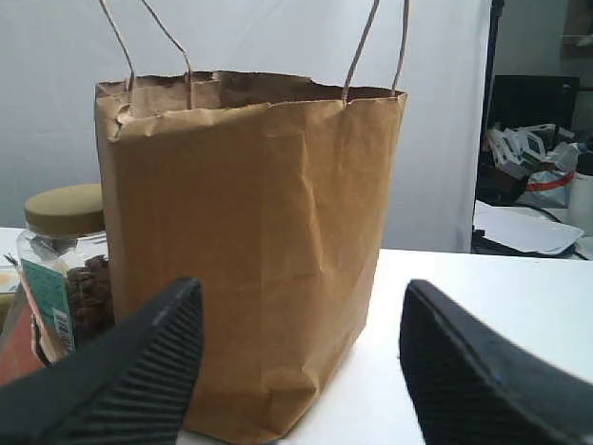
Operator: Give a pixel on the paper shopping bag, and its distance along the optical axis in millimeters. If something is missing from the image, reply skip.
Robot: (250, 243), 297 millimeters
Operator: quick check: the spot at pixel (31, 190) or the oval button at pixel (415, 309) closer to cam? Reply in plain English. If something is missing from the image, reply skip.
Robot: skip
